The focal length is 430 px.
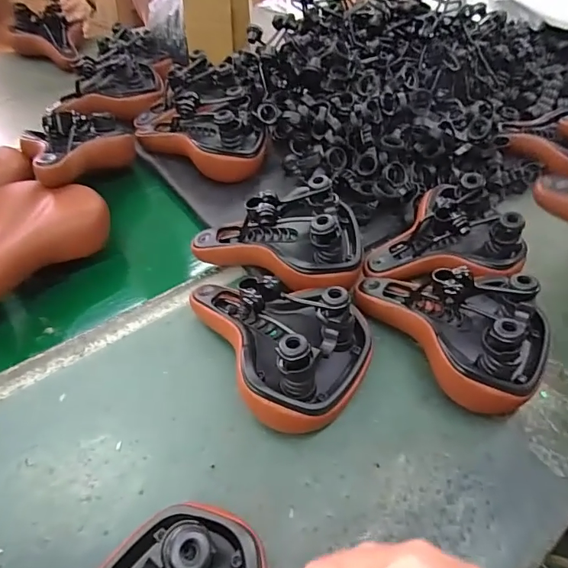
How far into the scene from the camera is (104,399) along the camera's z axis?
53.7 centimetres

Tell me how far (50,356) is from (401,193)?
0.60m

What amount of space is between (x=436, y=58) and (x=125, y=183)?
752mm

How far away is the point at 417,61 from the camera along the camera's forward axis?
3.270ft

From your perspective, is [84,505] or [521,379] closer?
[84,505]

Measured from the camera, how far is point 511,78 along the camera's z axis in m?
1.09

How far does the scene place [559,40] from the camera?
4.139ft

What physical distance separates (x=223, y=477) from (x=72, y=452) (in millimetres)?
176

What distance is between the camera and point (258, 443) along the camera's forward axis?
0.51 meters

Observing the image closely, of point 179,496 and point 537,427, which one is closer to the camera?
point 179,496

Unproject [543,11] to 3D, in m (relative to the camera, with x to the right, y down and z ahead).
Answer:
(0.783, -0.820, 1.294)

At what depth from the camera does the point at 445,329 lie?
55.7 centimetres

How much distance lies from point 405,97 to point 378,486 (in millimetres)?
643

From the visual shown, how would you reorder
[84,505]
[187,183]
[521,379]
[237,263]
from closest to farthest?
[84,505], [521,379], [237,263], [187,183]

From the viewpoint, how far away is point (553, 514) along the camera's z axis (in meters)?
0.47

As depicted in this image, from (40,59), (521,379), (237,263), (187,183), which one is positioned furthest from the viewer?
(40,59)

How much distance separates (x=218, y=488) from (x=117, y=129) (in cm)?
71.4

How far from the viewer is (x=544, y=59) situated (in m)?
1.25

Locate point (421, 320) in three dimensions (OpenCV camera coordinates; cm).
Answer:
(17.8, 4.7, 55.4)

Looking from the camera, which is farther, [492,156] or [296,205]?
[492,156]

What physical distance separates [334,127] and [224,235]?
0.32 metres

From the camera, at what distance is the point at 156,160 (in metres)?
0.84

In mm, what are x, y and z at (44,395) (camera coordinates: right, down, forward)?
(-299, 139, 537)
